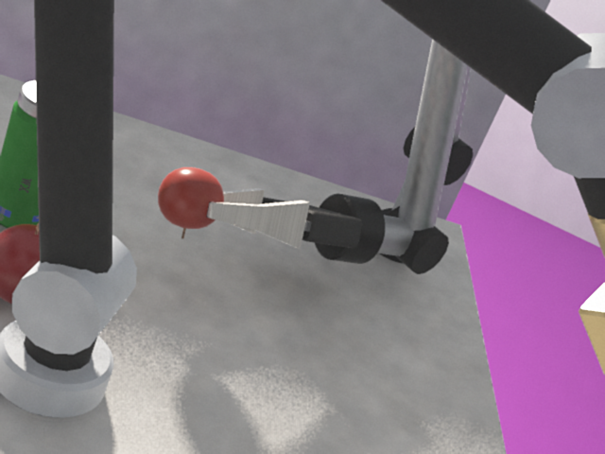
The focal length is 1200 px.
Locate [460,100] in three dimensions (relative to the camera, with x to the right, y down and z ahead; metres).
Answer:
(0.160, -0.127, 1.212)

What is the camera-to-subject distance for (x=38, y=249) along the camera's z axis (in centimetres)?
101.9

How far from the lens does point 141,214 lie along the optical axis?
1.25 m

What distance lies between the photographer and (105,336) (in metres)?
1.06

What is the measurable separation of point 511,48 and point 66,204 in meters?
0.34

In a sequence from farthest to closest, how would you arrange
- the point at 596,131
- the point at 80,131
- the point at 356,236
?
the point at 356,236 → the point at 80,131 → the point at 596,131

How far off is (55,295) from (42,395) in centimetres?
8.8

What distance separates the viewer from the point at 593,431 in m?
2.78

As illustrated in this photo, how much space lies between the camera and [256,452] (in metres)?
1.00

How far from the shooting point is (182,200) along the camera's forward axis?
1.07 m

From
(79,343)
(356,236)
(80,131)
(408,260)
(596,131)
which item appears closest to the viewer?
(596,131)

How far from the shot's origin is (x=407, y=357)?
1.20m

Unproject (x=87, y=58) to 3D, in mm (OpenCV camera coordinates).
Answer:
(-148, -116, 829)

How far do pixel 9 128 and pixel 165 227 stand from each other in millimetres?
212

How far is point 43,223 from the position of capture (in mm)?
892

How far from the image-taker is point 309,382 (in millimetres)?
1104

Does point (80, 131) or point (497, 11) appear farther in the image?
point (80, 131)

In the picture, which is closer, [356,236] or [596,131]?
[596,131]

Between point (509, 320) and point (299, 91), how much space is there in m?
1.70

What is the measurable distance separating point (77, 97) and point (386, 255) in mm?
583

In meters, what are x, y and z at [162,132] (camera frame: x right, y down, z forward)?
(-0.166, -0.112, 1.424)

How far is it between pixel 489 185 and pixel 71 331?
9.528 feet

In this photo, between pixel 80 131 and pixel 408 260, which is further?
pixel 408 260
